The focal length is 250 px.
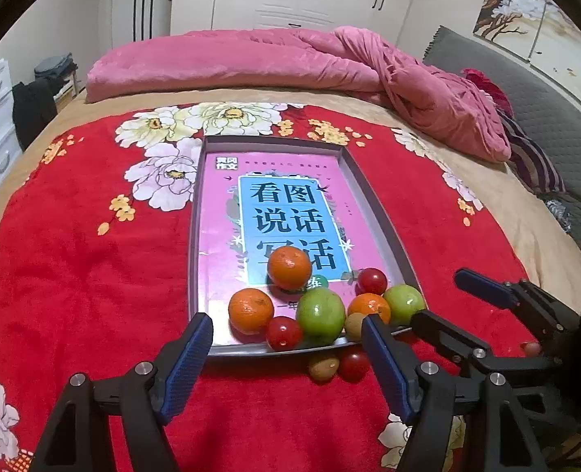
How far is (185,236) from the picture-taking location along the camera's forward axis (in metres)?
0.262

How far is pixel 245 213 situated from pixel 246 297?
0.126 m

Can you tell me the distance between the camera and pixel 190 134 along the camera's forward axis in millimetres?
381

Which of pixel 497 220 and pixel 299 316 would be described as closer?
pixel 299 316

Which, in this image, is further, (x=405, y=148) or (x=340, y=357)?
(x=405, y=148)

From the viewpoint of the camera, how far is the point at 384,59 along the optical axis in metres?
0.660

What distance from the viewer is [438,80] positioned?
1.755 feet

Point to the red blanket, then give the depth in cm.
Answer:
(82,257), 21.4 cm

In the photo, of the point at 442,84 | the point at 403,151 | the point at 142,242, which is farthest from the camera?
the point at 442,84

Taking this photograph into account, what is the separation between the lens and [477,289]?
158 mm

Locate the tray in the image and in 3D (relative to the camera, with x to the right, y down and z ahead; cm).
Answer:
(380, 213), at (11.9, -3.1, 31.5)

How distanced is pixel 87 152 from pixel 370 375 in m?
0.525

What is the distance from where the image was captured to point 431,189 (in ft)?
1.381

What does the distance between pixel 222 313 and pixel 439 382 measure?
0.623 ft

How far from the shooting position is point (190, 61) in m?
0.538

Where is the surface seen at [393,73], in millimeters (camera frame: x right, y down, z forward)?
(305, -491, 593)

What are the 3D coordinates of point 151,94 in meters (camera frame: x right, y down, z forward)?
(-0.368, -0.385, 0.523)

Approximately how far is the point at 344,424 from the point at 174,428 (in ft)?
0.478

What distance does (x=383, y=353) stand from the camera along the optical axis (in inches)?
3.37
